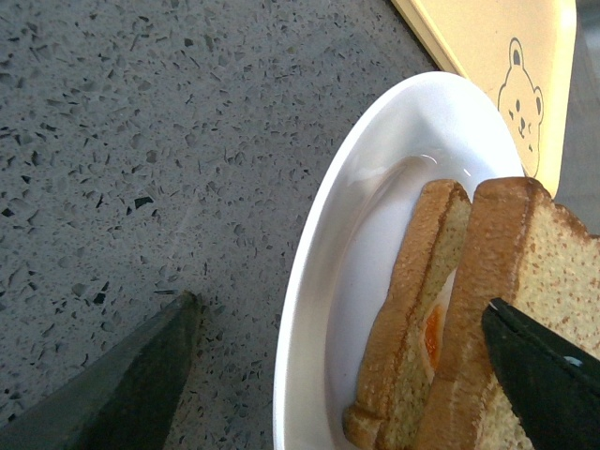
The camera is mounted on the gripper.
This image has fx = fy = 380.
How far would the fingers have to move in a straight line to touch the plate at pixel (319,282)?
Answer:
0.4 inches
